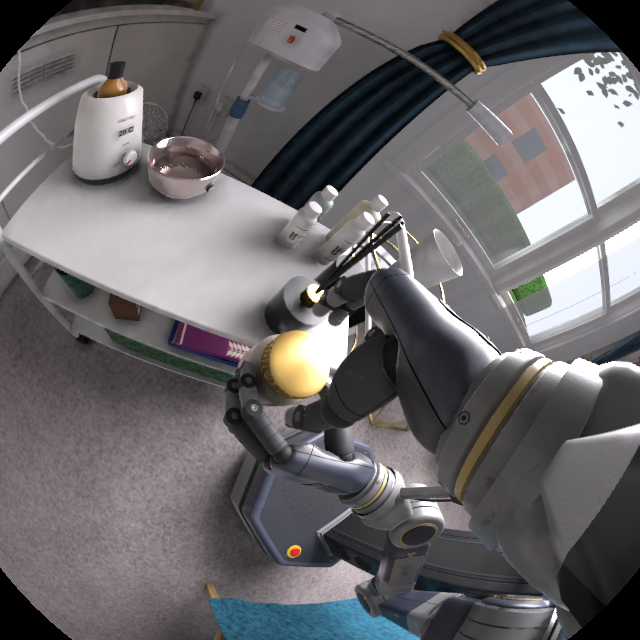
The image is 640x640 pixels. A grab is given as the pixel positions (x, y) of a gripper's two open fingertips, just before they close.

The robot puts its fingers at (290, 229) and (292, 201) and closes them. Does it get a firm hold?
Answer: No

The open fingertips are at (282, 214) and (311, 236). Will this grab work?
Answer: No

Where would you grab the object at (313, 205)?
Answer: [[291, 209], [317, 230]]

